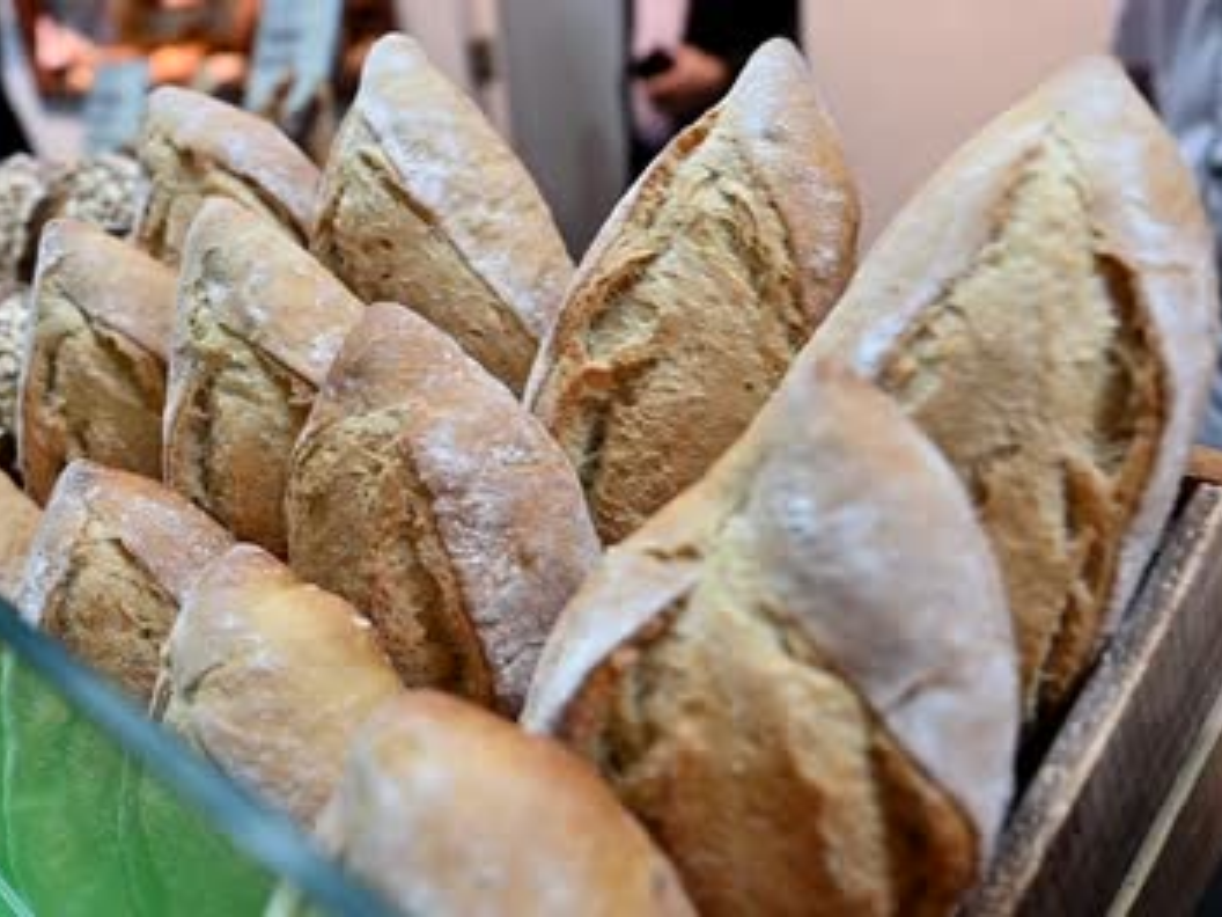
Estimate the camera's range to the crusty bread loaf located at x=1053, y=345.
Answer: 591 mm.
53 mm of clearance, enough for the crusty bread loaf located at x=1053, y=345? True or false?
Answer: False.
